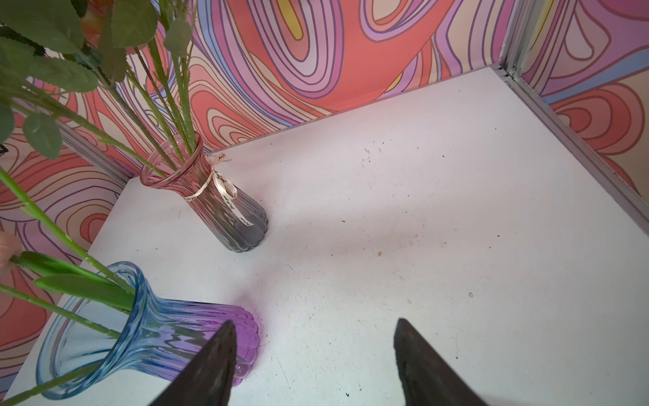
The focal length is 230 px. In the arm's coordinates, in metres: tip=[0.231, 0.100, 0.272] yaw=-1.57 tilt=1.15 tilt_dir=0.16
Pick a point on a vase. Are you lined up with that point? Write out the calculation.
Vase: pixel (165, 330)
Where the gripper would land if lowered vertically: (377, 370)
Error right in the image ≈ -0.182 m
Error up in the image ≈ 0.026 m
Image right, in the arm's axes = (cos(yaw), sin(yaw)) = (cos(-1.57), sin(-1.57)) = (0.001, -1.000)
Image up, in the arm's axes = (-sin(yaw), cos(yaw)) = (1.000, 0.001)
Move = error right · image right + error up · image up = -0.182 · (0.001, -1.000) + 0.026 · (1.000, 0.001) = (0.026, 0.182) m
Goal = tip + move = (0.231, 0.100) + (0.026, 0.182) = (0.257, 0.282) m
Length of the move = √(0.026² + 0.182²) = 0.184 m
Lined up (within 0.02 m)? 0.184 ≥ 0.02, so no
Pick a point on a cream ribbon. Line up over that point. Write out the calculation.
Cream ribbon: pixel (226, 189)
Where the gripper would land if lowered vertically: (377, 370)
Error right in the image ≈ -0.178 m
Error up in the image ≈ 0.217 m
Image right, in the arm's axes = (cos(yaw), sin(yaw)) = (cos(-1.57), sin(-1.57)) = (0.001, -1.000)
Image up, in the arm's axes = (-sin(yaw), cos(yaw)) = (1.000, 0.001)
Move = error right · image right + error up · image up = -0.178 · (0.001, -1.000) + 0.217 · (1.000, 0.001) = (0.217, 0.178) m
Goal = tip + move = (0.231, 0.100) + (0.217, 0.178) = (0.448, 0.278) m
Length of the move = √(0.217² + 0.178²) = 0.281 m
Already lined up (within 0.02 m)? 0.281 ≥ 0.02, so no
